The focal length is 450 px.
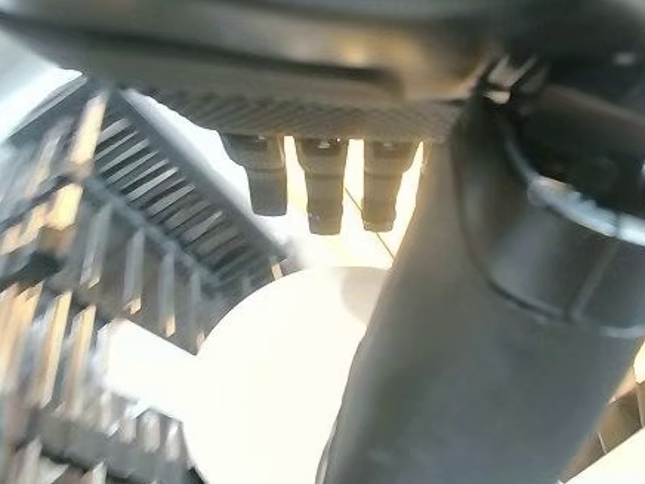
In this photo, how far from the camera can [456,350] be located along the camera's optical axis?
0.197 ft

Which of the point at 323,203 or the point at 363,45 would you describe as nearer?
the point at 363,45

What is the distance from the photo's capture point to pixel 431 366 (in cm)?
6.3

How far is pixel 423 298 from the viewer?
0.06 meters

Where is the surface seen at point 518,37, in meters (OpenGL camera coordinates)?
(0.022, 0.023, -0.049)

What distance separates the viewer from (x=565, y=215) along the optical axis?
0.158ft

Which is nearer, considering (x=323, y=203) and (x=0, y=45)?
(x=323, y=203)

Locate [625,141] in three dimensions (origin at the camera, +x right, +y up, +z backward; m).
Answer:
(0.038, 0.013, -0.053)

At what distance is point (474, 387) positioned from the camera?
0.06 meters

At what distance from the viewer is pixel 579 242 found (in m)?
0.05

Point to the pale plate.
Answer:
(267, 406)

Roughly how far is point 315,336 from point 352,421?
28.2cm

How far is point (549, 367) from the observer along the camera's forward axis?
0.06 metres

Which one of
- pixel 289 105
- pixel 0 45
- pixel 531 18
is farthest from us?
pixel 0 45

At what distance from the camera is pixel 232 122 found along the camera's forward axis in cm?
8.1

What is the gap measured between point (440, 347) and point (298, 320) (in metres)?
0.31

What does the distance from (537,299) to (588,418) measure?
0.03 metres

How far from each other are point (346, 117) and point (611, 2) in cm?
3.8
